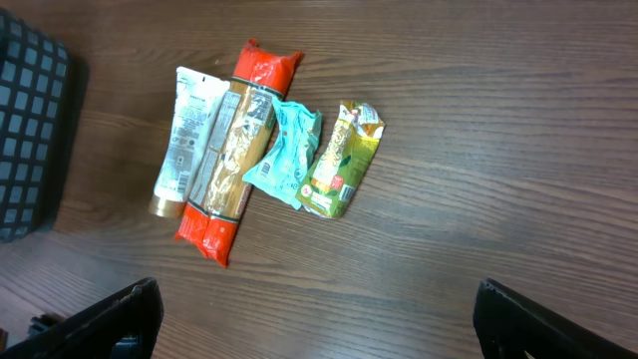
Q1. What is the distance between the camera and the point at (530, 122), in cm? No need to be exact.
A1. 35 cm.

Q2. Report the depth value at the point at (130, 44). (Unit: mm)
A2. 568 mm.

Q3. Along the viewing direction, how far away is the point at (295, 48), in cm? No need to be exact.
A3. 46 cm.

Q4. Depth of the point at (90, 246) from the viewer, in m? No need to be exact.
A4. 0.54 m.

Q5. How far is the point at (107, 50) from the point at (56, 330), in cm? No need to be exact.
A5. 67 cm.

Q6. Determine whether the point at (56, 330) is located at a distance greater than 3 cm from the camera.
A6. Yes.

